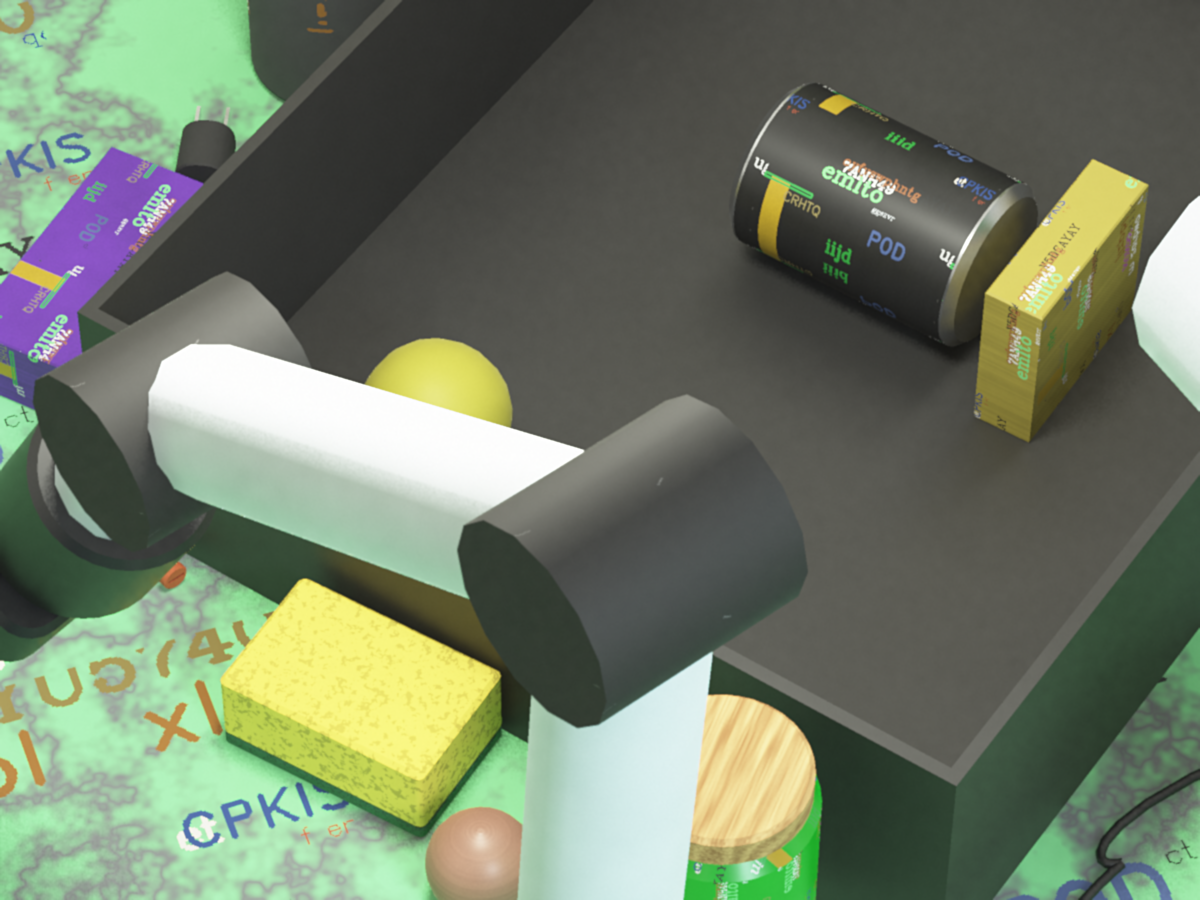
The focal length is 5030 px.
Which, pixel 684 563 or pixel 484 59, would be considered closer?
pixel 684 563

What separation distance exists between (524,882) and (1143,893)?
1.668 ft

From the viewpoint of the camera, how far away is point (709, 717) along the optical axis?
5.889 ft

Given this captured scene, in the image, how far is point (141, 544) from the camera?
1588 millimetres

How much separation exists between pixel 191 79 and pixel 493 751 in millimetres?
386

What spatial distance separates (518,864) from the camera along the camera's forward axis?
1889 mm

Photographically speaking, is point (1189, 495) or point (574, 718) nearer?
point (574, 718)

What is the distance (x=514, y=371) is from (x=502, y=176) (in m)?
0.110

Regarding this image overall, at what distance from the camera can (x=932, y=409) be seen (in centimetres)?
207.2

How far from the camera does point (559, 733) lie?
4.552 feet

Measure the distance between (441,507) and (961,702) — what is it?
61.6 centimetres

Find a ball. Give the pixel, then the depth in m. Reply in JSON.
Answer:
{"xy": [475, 856], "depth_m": 1.884}

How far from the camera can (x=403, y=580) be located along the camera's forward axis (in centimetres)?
193.9

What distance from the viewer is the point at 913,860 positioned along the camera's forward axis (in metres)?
1.857

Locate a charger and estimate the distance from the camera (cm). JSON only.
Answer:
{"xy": [205, 147], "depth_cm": 213.4}

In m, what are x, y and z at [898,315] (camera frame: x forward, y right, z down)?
(2.070, 0.123, -0.055)

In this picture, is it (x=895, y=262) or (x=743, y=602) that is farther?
(x=895, y=262)

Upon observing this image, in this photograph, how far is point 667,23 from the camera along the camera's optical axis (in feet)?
7.257

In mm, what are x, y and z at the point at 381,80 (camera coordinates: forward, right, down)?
(2074, -90, -152)
